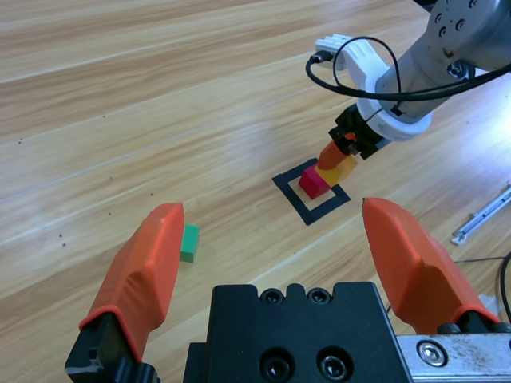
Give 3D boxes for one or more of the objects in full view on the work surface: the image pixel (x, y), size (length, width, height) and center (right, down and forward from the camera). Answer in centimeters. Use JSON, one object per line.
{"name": "red cube", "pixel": [310, 182], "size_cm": [4.8, 2.4, 4.7], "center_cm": [9.6, -1.2, 52.2]}

